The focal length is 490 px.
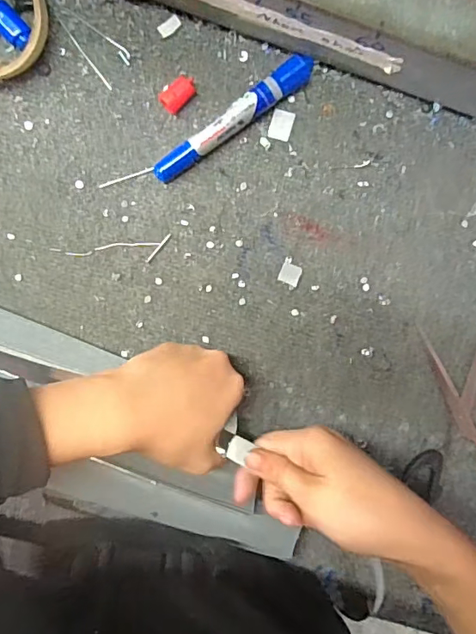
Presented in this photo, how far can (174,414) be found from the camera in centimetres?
32.0

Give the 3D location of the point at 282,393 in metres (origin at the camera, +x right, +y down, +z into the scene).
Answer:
(0.035, 0.061, 0.408)

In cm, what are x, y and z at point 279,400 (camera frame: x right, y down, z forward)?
(3.3, 6.7, 40.9)

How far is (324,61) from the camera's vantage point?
355 mm

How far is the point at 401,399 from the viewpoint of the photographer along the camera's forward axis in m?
0.42

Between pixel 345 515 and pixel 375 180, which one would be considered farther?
pixel 375 180

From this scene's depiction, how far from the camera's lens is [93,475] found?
41.8cm

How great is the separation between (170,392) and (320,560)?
227 mm

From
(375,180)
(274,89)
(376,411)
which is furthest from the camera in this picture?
(376,411)

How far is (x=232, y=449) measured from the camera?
35.5 cm

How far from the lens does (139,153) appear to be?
36.1 cm

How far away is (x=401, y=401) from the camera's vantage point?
0.42 metres

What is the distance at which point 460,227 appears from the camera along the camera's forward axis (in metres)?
0.39

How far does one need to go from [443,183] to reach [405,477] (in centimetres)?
24.2

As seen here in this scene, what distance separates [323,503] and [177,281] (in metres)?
0.19

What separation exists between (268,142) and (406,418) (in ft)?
0.83

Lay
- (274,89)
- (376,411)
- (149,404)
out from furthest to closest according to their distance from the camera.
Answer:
(376,411)
(274,89)
(149,404)

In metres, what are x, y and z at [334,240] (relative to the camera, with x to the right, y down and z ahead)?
(0.076, -0.061, 0.389)

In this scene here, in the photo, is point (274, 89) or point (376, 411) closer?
point (274, 89)

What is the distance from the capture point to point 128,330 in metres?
0.39

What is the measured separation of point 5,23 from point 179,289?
0.742ft

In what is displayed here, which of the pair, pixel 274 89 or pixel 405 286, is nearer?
pixel 274 89

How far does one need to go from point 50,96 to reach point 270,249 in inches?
7.98
